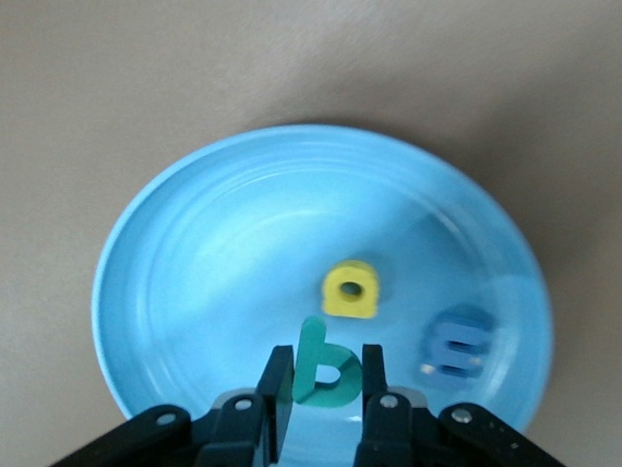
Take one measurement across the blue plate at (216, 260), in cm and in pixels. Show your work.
True size ≈ 18.1 cm
Opposite edges: (98, 266), (542, 281)
Size in the image = sqrt((542 - 98)^2 + (281 - 266)^2) = 444 px
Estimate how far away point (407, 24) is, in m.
0.166
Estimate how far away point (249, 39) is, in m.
0.172
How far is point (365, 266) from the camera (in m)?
0.186
